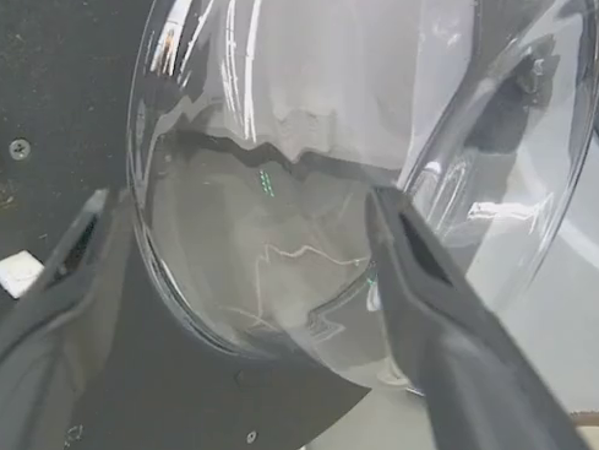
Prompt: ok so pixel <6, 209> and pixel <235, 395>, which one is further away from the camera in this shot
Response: pixel <235, 395>

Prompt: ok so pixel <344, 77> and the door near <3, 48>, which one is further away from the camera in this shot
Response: pixel <344, 77>

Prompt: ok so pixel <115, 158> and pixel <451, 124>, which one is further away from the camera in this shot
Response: pixel <451, 124>

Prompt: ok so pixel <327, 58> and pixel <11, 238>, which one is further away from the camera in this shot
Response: pixel <327, 58>

